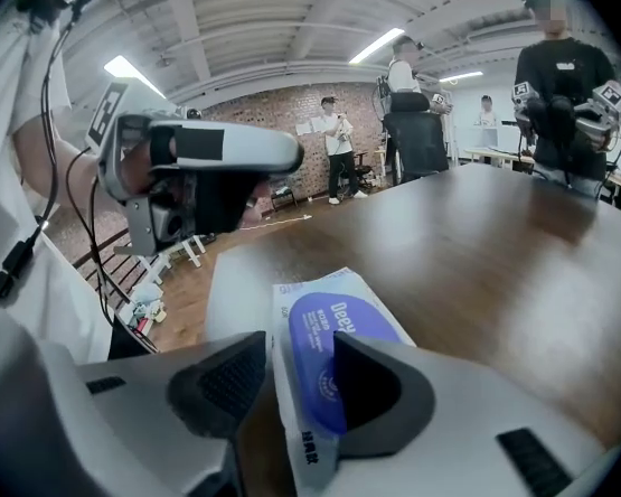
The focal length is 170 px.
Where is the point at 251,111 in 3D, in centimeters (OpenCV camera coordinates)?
(-107.0, -260.6, 255.3)

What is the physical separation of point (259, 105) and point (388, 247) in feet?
12.208

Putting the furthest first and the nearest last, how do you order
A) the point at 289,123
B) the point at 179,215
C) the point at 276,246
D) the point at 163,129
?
1. the point at 289,123
2. the point at 276,246
3. the point at 179,215
4. the point at 163,129

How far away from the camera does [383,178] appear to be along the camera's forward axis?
12.268ft

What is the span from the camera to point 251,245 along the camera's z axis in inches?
14.66

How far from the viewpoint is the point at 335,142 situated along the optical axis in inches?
99.43

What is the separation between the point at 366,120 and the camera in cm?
342.2

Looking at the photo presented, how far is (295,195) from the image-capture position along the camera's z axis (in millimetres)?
3566

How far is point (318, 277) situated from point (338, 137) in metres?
2.913

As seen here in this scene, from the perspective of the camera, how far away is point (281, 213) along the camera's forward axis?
3.303m

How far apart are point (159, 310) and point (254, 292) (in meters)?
1.998

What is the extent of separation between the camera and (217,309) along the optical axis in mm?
224

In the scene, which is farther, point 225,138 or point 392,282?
point 392,282

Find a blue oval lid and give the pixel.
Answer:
(329, 325)

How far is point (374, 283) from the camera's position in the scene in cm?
20.4

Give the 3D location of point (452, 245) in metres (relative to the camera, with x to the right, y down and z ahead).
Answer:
(0.219, -0.005, 0.221)

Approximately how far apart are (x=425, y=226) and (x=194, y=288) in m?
2.242

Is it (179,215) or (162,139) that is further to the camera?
(179,215)
